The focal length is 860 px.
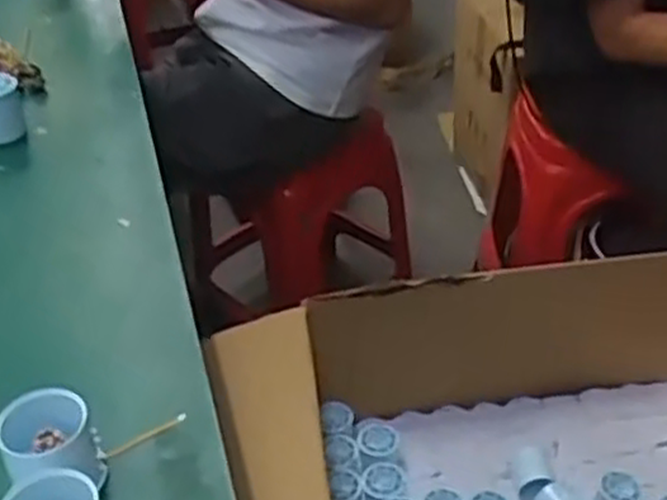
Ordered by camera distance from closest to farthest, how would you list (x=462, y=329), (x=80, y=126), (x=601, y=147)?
(x=80, y=126) < (x=462, y=329) < (x=601, y=147)

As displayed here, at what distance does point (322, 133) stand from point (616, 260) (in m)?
0.510

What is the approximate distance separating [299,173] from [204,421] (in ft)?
2.944

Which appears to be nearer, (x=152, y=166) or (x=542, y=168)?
(x=152, y=166)

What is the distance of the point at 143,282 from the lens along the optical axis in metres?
0.713

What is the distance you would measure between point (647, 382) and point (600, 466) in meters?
0.211

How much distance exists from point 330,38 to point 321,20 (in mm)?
32

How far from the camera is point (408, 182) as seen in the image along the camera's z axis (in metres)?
2.102

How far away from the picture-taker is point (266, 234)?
5.027 feet

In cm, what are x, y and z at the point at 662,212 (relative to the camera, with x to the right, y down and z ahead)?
(56.6, -6.4, 146.6)

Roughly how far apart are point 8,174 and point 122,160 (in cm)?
11.1

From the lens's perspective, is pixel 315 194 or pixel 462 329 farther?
pixel 315 194

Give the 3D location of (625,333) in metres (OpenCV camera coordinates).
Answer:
(0.450, 0.128, 1.305)

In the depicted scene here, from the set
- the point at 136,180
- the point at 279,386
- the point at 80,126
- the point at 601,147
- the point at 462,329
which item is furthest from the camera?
the point at 601,147

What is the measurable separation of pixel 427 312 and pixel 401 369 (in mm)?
144

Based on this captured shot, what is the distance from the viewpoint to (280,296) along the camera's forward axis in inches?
64.80

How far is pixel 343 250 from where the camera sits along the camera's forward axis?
2128 mm

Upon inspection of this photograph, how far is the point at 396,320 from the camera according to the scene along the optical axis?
1200 mm

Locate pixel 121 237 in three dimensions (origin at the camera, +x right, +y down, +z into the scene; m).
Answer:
(-0.189, -0.011, 0.765)

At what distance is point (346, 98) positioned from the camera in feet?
4.585

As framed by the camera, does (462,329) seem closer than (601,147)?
Yes

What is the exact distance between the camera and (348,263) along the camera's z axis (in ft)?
7.058

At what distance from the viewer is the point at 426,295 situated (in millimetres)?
1161
